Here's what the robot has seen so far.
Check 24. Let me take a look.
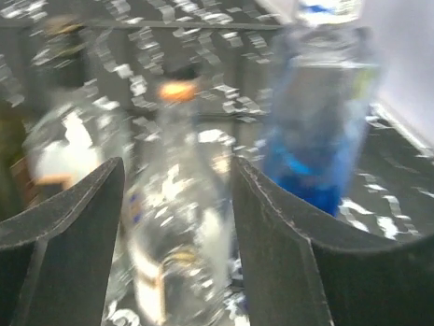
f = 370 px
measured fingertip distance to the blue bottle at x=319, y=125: 4.7 inches
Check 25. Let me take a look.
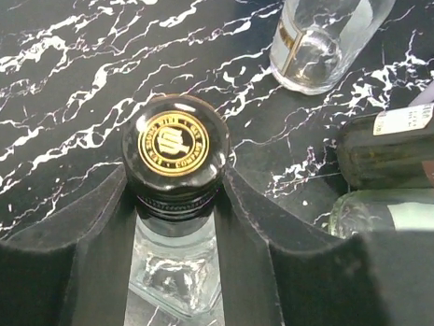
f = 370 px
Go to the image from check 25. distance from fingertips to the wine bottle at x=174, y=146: 1.3 inches
